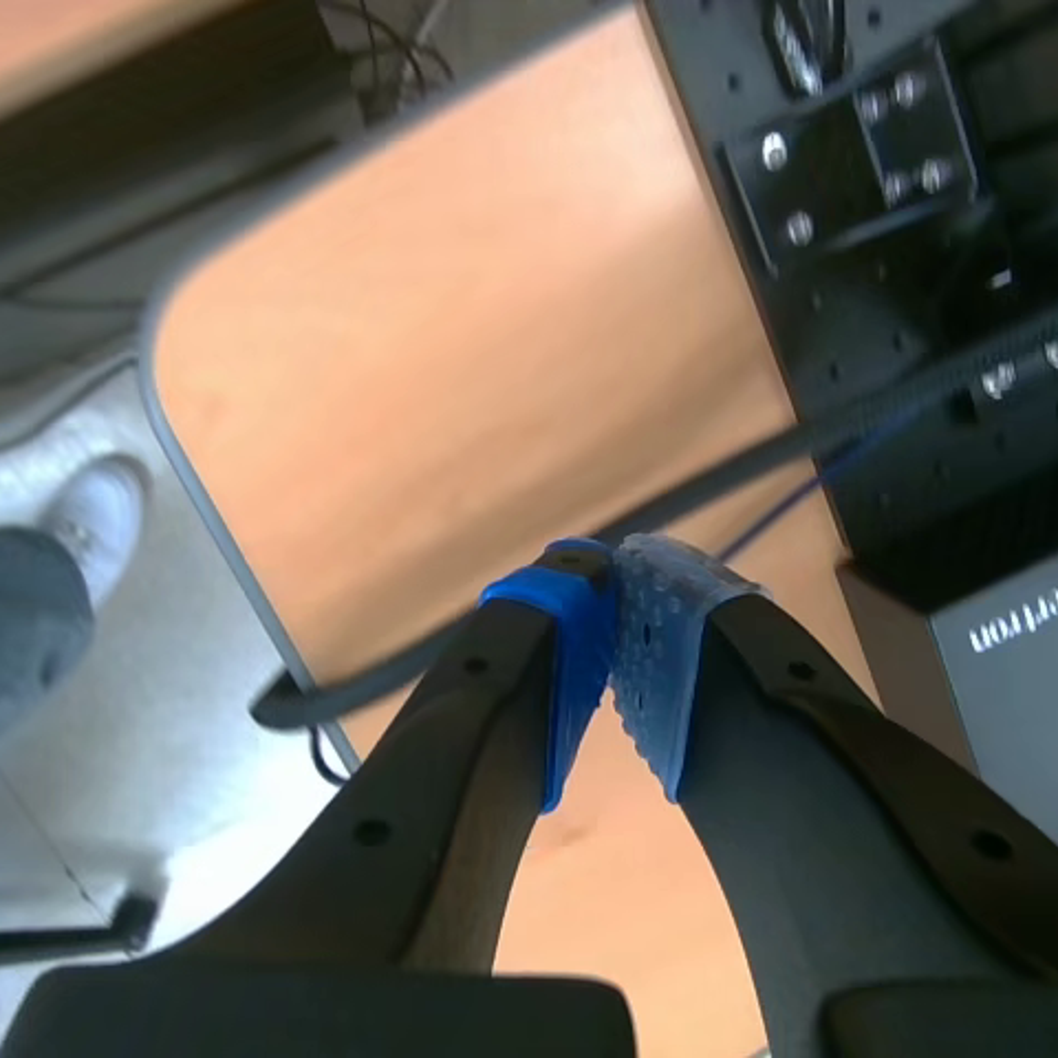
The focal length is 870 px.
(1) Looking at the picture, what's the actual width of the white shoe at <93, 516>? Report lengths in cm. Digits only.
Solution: 10.7
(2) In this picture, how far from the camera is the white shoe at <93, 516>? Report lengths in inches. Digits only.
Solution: 39.9
